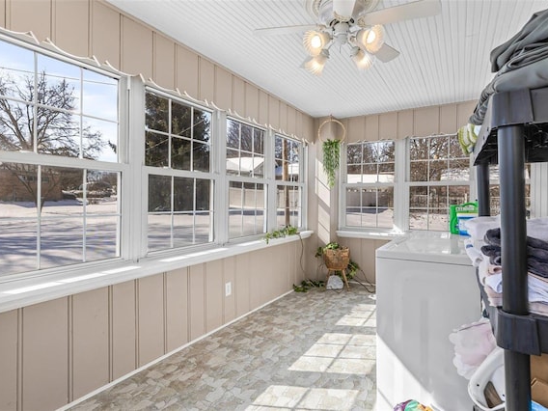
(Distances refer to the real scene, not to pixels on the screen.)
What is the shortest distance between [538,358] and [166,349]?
255 centimetres

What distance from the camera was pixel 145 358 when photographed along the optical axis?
2473 mm

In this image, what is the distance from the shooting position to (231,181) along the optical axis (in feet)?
11.5

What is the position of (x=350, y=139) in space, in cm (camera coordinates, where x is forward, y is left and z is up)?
(508, -117, 101)

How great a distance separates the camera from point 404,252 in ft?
5.33

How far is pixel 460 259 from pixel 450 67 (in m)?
2.43

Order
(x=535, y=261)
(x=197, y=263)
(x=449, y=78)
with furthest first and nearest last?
(x=449, y=78) > (x=197, y=263) > (x=535, y=261)

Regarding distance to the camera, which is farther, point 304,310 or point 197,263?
point 304,310

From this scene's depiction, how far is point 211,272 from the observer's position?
315cm

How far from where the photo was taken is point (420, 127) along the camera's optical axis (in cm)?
462

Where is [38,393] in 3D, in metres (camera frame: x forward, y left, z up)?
(1.85, 1.36, -1.08)

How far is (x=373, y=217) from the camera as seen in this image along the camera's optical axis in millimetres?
5028

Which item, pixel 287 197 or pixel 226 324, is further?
pixel 287 197

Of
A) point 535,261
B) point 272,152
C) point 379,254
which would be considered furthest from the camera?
point 272,152

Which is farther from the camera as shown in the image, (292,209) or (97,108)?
(292,209)

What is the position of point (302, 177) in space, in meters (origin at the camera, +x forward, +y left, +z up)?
(5.02, -0.43, 0.43)

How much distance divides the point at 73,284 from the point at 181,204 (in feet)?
3.74

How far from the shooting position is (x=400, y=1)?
207cm

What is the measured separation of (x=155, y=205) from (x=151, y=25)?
53.5 inches

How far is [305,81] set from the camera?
139 inches

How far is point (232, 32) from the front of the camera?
2.51 meters

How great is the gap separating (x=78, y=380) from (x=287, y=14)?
2762 mm

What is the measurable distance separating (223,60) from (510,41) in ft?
9.01
